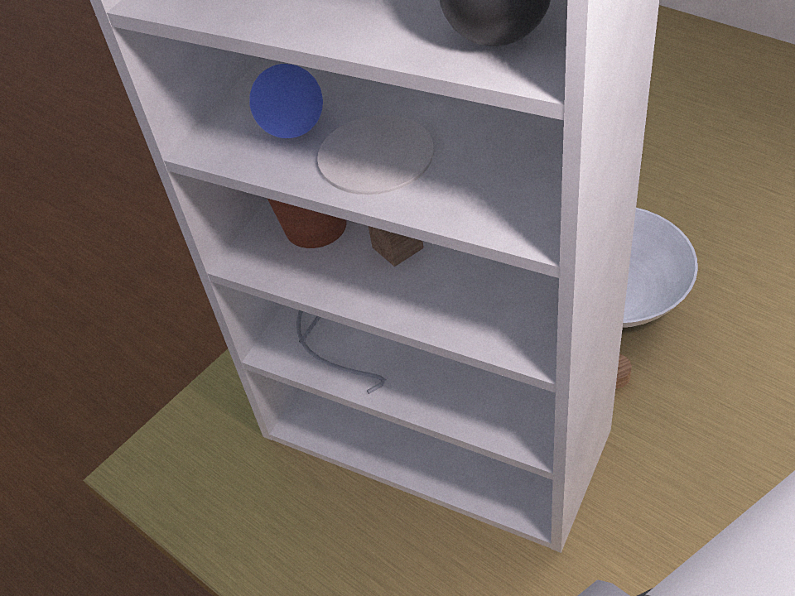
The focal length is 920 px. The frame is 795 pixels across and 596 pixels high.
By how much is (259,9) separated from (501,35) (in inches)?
7.08

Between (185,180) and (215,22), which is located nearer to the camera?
(215,22)

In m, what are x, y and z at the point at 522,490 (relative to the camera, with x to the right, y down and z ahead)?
(0.128, 0.197, 0.946)

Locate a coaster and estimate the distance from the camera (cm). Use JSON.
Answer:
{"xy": [375, 155], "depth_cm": 70.2}

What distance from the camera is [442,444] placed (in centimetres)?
99.2

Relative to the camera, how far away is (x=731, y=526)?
0.355 metres

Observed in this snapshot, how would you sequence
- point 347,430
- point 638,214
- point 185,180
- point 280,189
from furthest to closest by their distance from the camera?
point 638,214 > point 347,430 > point 185,180 > point 280,189

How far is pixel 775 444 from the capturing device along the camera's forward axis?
961mm

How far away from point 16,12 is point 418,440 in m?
3.264

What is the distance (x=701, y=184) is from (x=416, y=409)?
58.9 centimetres

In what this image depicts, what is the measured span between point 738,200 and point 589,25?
2.645 ft

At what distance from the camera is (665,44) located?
1.445 metres

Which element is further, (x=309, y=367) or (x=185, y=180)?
(x=309, y=367)

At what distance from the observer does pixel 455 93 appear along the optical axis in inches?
21.39

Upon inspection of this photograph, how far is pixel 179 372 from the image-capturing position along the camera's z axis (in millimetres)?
2306

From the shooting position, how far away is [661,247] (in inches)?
44.31

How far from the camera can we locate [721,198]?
1.208 metres

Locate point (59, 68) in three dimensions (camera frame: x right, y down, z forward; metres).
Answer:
(-1.208, -0.820, 3.298)
